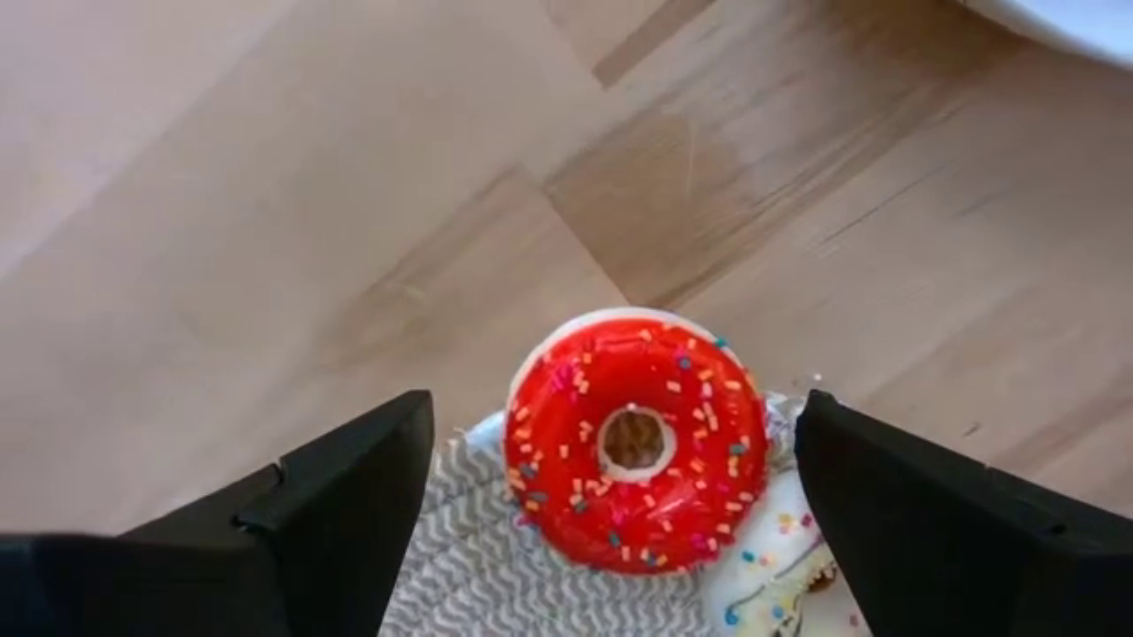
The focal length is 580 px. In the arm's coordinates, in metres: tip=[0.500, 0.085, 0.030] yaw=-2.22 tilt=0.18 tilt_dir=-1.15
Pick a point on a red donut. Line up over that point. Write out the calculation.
Red donut: pixel (636, 439)
Where the gripper would land: (624, 424)
Error right in the picture ~ 0.000 m
Error up in the picture ~ 0.003 m
Picture right, in the arm's axes = (cos(yaw), sin(yaw)) = (cos(-2.22), sin(-2.22)) = (-0.605, -0.797)
Picture up, in the arm's axes = (-sin(yaw), cos(yaw)) = (0.797, -0.605)
Move = error right * picture right + error up * picture up = 0.000 * (-0.605, -0.797) + 0.003 * (0.797, -0.605) = (0.002, -0.002) m
Target = tip + move = (0.500, 0.085) + (0.002, -0.002) = (0.502, 0.083) m
Length of the move = sqrt(0.002**2 + (-0.002)**2) = 0.003 m
Lined up to begin with (within 0.02 m)? 0.003 < 0.02, so yes
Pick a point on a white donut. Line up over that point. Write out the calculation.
White donut: pixel (788, 575)
Where the gripper would land: (624, 424)
Error right in the picture ~ 0.027 m
Error up in the picture ~ -0.022 m
Picture right, in the arm's axes = (cos(yaw), sin(yaw)) = (cos(-2.22), sin(-2.22)) = (-0.605, -0.797)
Picture up, in the arm's axes = (-sin(yaw), cos(yaw)) = (0.797, -0.605)
Move = error right * picture right + error up * picture up = 0.027 * (-0.605, -0.797) + (-0.022) * (0.797, -0.605) = (-0.034, -0.008) m
Target = tip + move = (0.500, 0.085) + (-0.034, -0.008) = (0.466, 0.077) m
Length of the move = sqrt((-0.034)**2 + (-0.008)**2) = 0.035 m
Lined up to begin with (within 0.02 m)? 0.035 >= 0.02, so no
